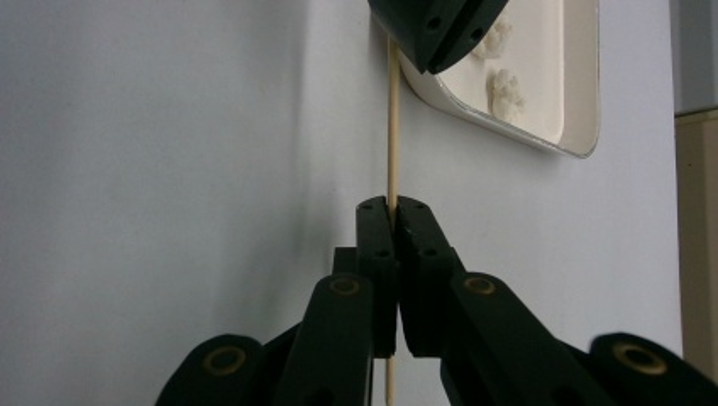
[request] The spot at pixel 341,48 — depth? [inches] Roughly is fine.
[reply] 5 inches
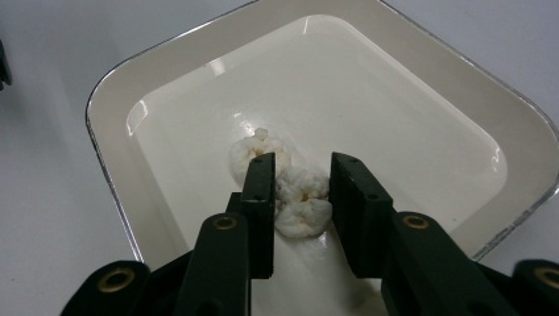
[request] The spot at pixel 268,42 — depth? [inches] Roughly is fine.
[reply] 6 inches
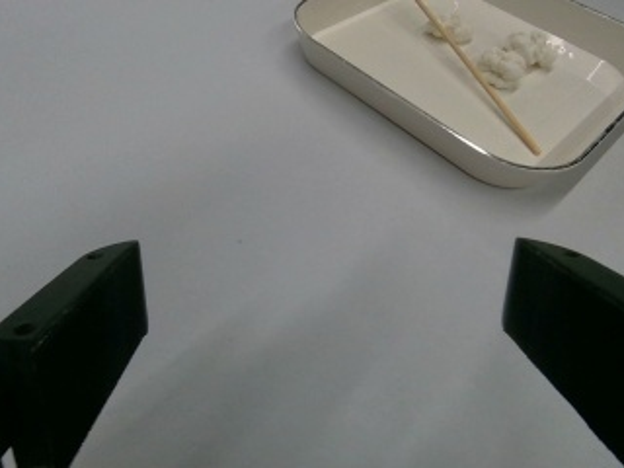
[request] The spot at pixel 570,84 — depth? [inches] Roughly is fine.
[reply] 9 inches
